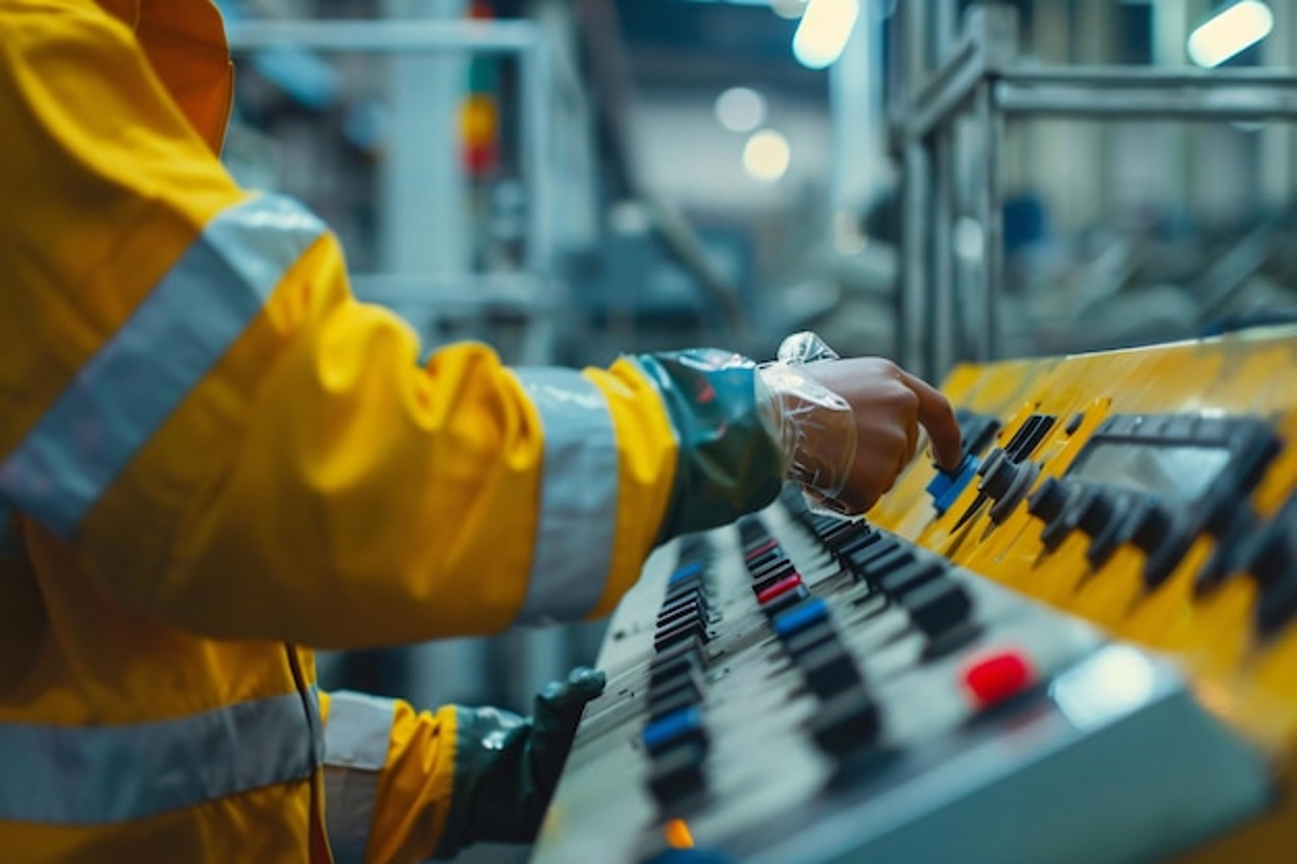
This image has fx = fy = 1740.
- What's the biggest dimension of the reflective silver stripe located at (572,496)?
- 0.5 ft
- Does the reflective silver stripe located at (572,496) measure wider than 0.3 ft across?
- No
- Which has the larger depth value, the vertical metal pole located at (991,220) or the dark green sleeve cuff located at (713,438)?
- The vertical metal pole
